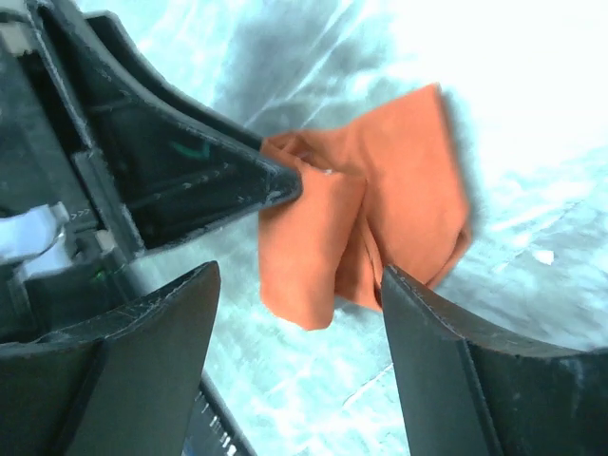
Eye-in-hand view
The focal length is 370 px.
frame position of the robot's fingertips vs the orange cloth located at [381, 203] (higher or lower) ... Lower.
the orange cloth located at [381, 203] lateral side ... Right.
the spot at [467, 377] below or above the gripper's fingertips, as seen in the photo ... Below.
